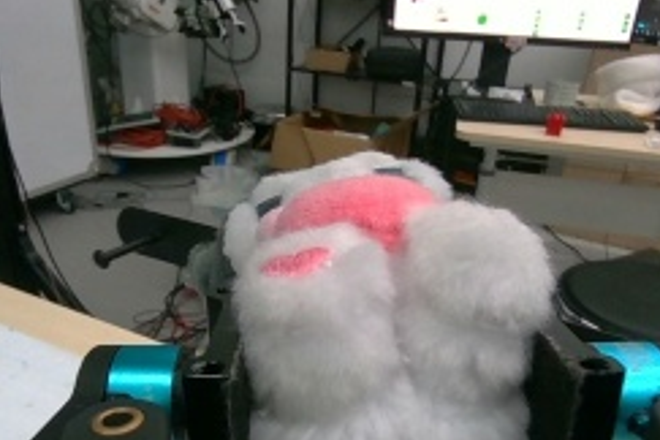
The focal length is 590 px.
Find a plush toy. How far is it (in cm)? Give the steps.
Position in the image: (395, 286)
Edges: (248, 361), (528, 361)
Size in the image = 528 − 248 = 280 px
True size ≈ 4.1 cm
Depth = focal length × true size ÷ size in the image = 590 × 4.1 ÷ 280 = 8.6 cm
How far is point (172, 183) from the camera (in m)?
2.784
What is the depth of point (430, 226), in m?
0.089
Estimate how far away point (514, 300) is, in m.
0.083
